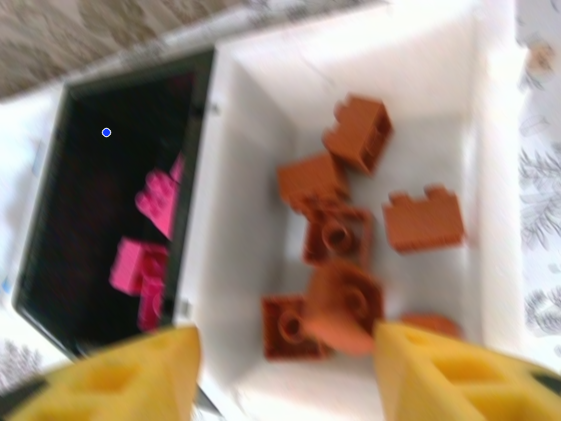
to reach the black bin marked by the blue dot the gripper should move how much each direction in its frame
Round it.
left 12 centimetres, up 2 centimetres and forward 16 centimetres
